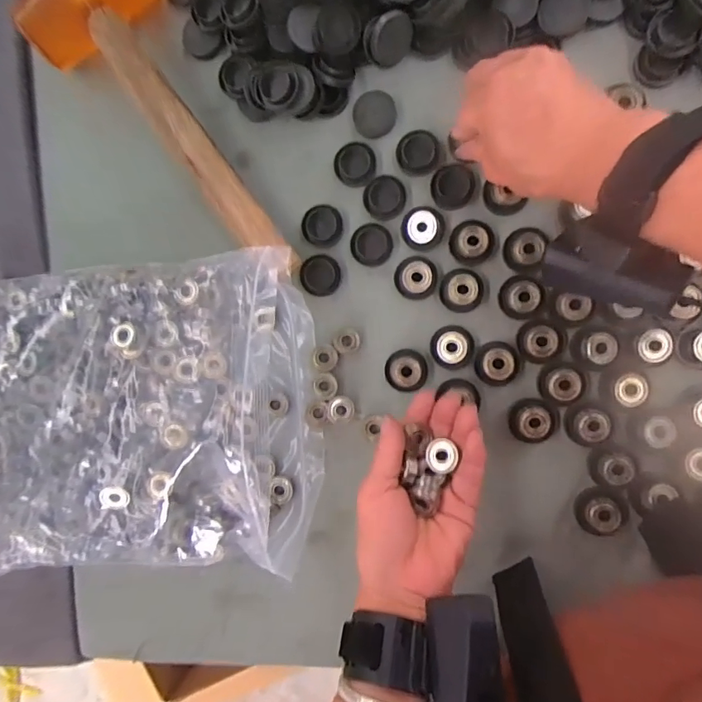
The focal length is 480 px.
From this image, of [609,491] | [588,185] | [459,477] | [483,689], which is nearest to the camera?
[483,689]

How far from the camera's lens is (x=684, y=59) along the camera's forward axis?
0.33 m

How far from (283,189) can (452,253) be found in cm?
14.0

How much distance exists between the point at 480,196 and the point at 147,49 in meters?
0.28

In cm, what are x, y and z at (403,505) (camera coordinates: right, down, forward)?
(3.3, 9.8, 30.8)

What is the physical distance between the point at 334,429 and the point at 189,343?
130 mm

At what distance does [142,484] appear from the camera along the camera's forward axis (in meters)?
0.34

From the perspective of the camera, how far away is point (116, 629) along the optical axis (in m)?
0.53

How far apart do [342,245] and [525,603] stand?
0.904 ft

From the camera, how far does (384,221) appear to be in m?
0.36

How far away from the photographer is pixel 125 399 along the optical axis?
33.2 centimetres

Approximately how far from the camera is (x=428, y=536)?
0.990 ft

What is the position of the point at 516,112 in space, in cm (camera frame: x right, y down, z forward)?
(8.9, -12.9, 25.9)

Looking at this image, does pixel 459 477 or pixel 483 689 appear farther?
pixel 459 477

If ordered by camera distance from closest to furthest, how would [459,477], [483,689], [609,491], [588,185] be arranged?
[483,689]
[588,185]
[459,477]
[609,491]

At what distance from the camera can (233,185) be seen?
34.8 centimetres

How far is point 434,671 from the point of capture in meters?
0.25

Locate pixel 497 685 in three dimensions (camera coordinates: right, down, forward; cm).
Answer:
(7.1, 16.3, 23.8)

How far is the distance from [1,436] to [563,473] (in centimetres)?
43.4

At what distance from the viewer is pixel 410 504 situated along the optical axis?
1.020 feet

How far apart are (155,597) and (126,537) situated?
268mm

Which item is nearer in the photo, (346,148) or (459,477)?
(459,477)
